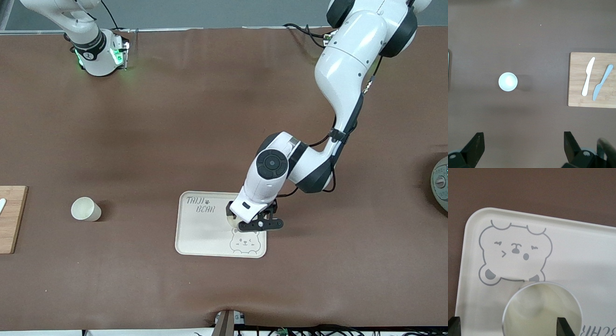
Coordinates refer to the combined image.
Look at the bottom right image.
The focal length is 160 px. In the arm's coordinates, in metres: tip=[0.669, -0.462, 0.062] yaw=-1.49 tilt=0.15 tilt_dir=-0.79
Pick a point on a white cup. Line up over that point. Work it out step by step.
White cup: at (540, 319)
Spot straight below the gripper: (508, 326)
Error right in the picture ~ 0.045 m
Error up in the picture ~ -0.012 m, ignoring height (the point only appears above the landing spot because of the viewpoint)
Picture right, in the arm's axes = (cos(yaw), sin(yaw)) = (cos(-1.49), sin(-1.49)) = (0.081, -0.997)
Picture up, in the arm's axes = (-sin(yaw), cos(yaw)) = (0.997, 0.081)
Move = error right * picture right + error up * picture up = 0.045 * (0.081, -0.997) + (-0.012) * (0.997, 0.081) = (-0.008, -0.046) m
New position = tip + move = (0.669, -0.462) + (-0.008, -0.046) = (0.661, -0.508) m
Length of the move = sqrt((-0.008)**2 + (-0.046)**2) = 0.047 m
Lined up to begin with (within 0.02 m)? 0.047 >= 0.02, so no
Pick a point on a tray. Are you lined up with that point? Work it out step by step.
Tray: at (601, 262)
Spot straight below the gripper: (508, 326)
Error right in the picture ~ 0.145 m
Error up in the picture ~ 0.063 m
Picture right, in the arm's axes = (cos(yaw), sin(yaw)) = (cos(-1.49), sin(-1.49)) = (0.081, -0.997)
Picture up, in the arm's axes = (-sin(yaw), cos(yaw)) = (0.997, 0.081)
Move = error right * picture right + error up * picture up = 0.145 * (0.081, -0.997) + 0.063 * (0.997, 0.081) = (0.075, -0.139) m
New position = tip + move = (0.669, -0.462) + (0.075, -0.139) = (0.744, -0.601) m
Length of the move = sqrt(0.075**2 + (-0.139)**2) = 0.158 m
Lined up (within 0.02 m)? 0.158 >= 0.02, so no
